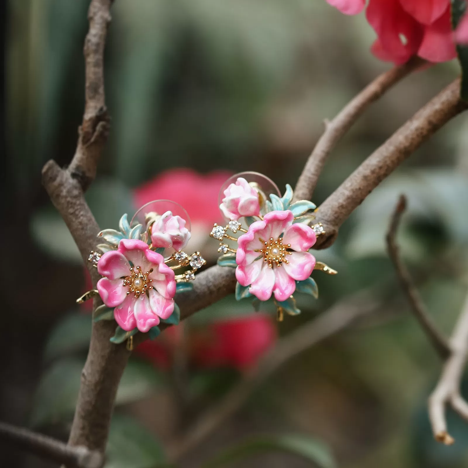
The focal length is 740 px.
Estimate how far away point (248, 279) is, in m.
0.122
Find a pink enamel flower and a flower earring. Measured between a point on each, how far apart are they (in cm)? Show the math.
Pink enamel flower: at (137, 285), depth ≈ 12.4 cm
Flower earring: at (144, 270), depth ≈ 12.4 cm
Gap in the image plane ≈ 0.3 cm
Depth gap = 12.4 − 12.4 = 0.0 cm
Total distance = √(gap in the image plane² + depth gap²) = √(0.3² + 0.0²) = 0.3 cm
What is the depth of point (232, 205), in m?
0.126
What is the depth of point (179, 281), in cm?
12.4
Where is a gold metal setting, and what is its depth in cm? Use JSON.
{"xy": [138, 282], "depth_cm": 12.4}
